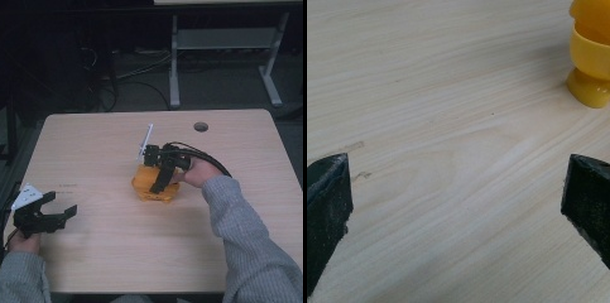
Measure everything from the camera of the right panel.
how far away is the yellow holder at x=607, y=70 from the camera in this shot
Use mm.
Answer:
224 mm
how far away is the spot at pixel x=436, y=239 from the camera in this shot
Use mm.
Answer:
154 mm
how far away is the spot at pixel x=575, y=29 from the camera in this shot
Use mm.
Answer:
221 mm
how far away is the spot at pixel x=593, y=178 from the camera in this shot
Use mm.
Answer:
86 mm
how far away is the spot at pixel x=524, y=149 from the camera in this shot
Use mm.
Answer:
211 mm
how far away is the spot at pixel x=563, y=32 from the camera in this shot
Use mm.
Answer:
358 mm
